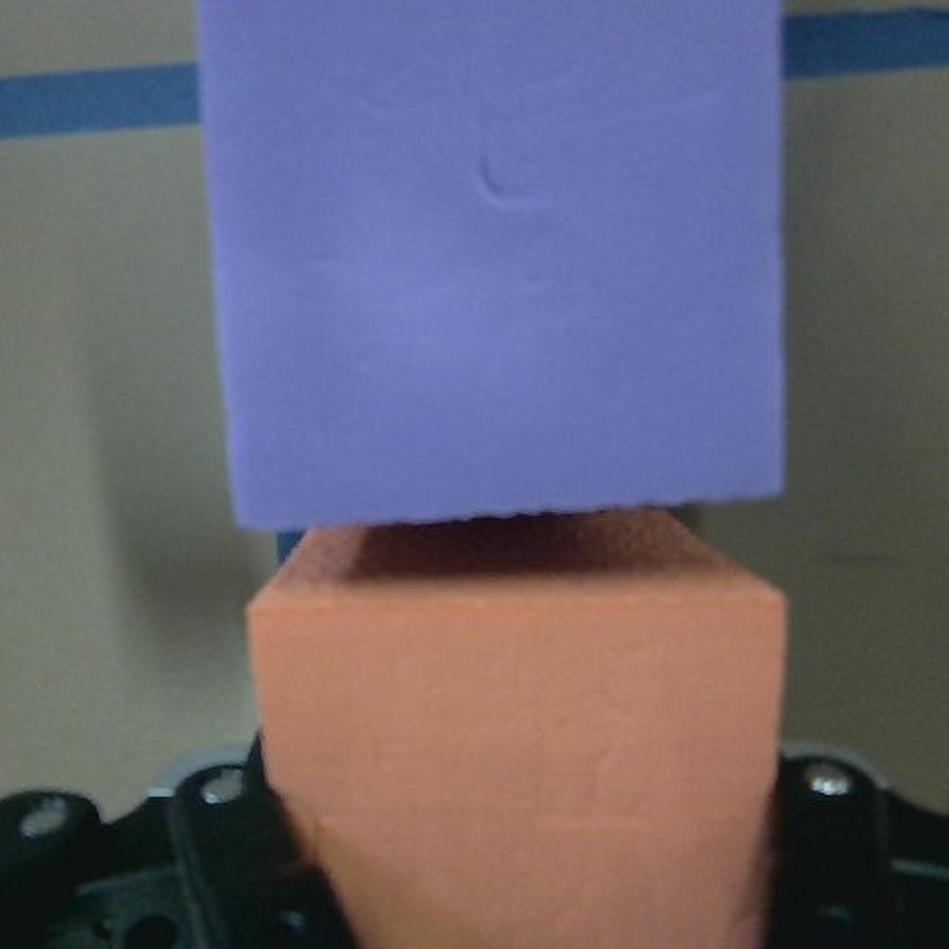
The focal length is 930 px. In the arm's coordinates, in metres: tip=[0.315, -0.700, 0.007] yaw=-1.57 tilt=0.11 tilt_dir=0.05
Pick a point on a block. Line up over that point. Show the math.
Block: pixel (520, 712)
Spot straight below the gripper: (499, 695)
Error right in the picture ≈ 0.000 m
Error up in the picture ≈ 0.017 m
Picture right, in the arm's axes = (cos(yaw), sin(yaw)) = (cos(-1.57), sin(-1.57)) = (0.001, -1.000)
Picture up, in the arm's axes = (-sin(yaw), cos(yaw)) = (1.000, 0.001)
Move = error right × picture right + error up × picture up = 0.000 × (0.001, -1.000) + 0.017 × (1.000, 0.001) = (0.017, 0.000) m
Goal = tip + move = (0.315, -0.700) + (0.017, 0.000) = (0.332, -0.700) m
Distance to move = √(0.017² + 0.000²) = 0.017 m
Lined up to begin with (within 0.02 m)? 0.017 < 0.02, so yes
